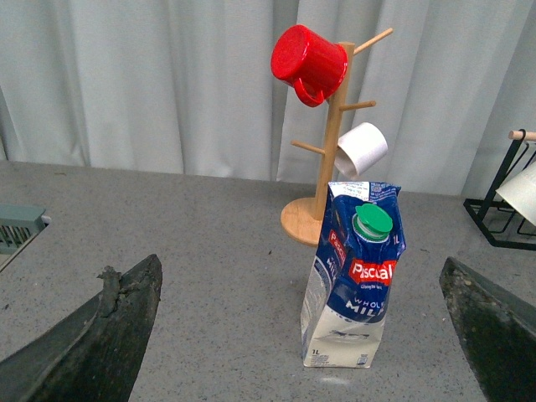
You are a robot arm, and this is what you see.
For alignment with the green cap, the direction of travel is right.
The range from the camera to the green cap is 27cm.
The red mug is positioned to the gripper's right.
Relative to the end effector, the milk carton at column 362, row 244 falls on the right.
The photo places the milk carton at a depth of 27cm.
